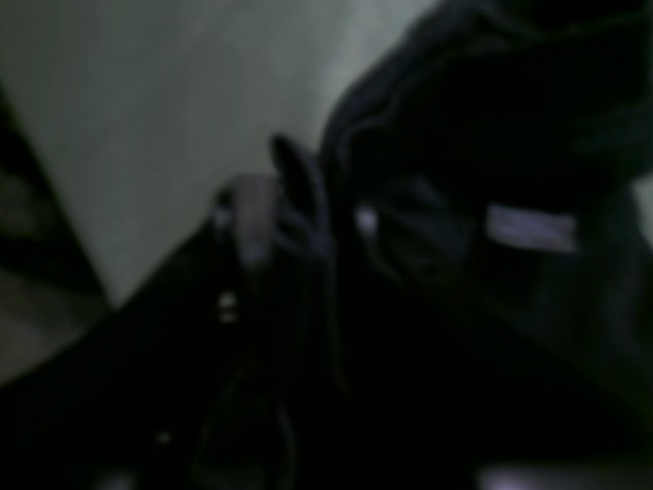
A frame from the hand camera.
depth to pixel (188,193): 0.218 m
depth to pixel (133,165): 0.226 m
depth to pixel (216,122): 0.223 m
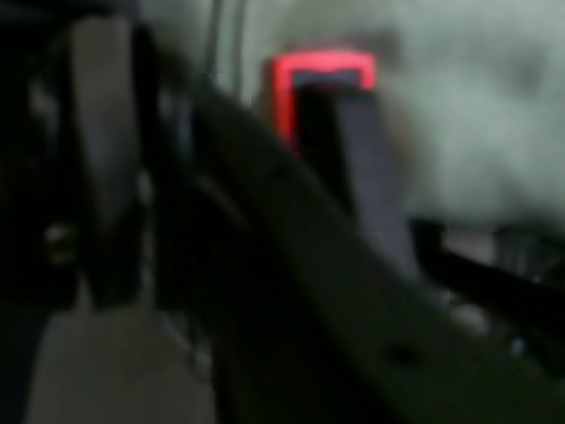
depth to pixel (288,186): 0.082 m
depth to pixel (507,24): 0.218 m
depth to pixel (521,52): 0.220 m
